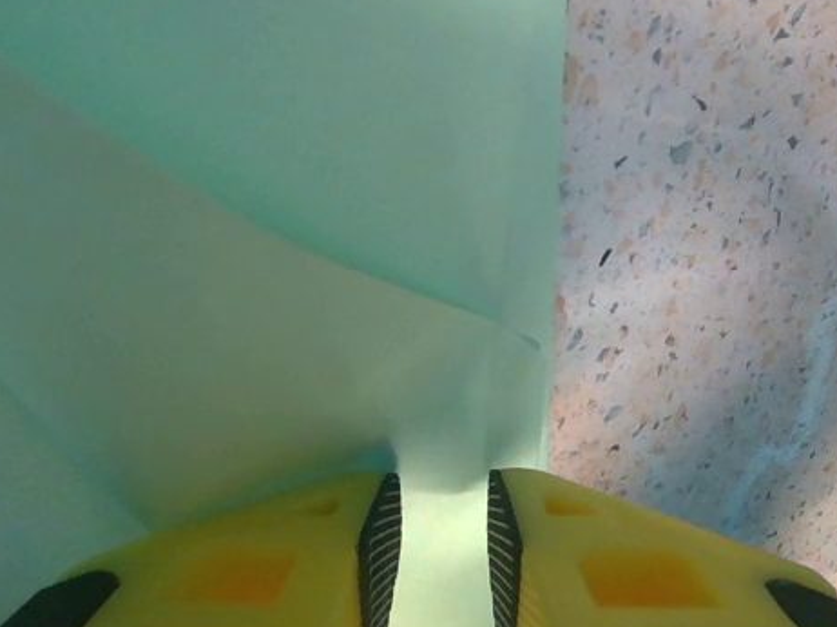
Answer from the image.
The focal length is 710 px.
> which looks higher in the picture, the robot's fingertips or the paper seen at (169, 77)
the paper seen at (169, 77)
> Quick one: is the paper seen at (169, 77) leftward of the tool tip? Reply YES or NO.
YES
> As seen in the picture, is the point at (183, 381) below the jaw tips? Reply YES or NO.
NO
